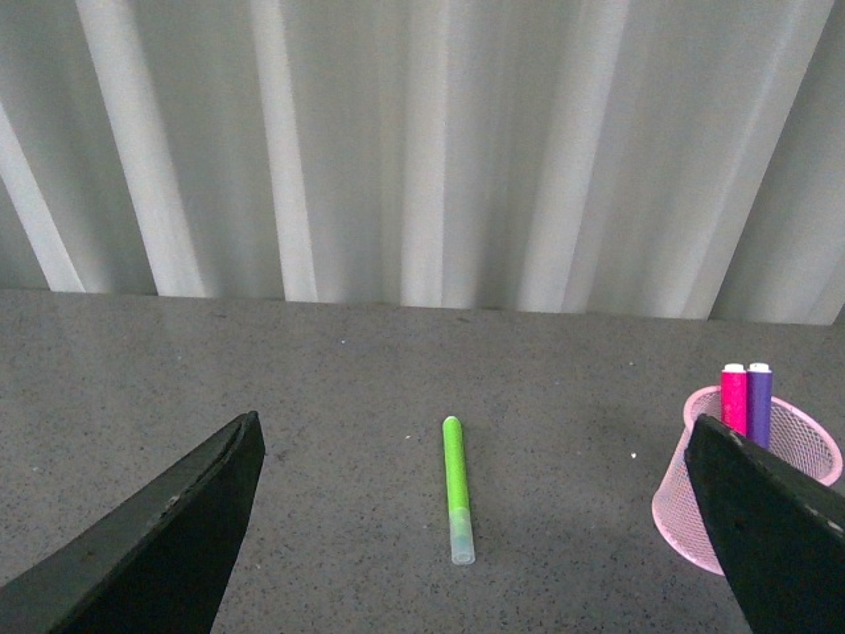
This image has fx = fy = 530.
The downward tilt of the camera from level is 31 degrees.
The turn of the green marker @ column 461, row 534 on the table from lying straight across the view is 89 degrees.
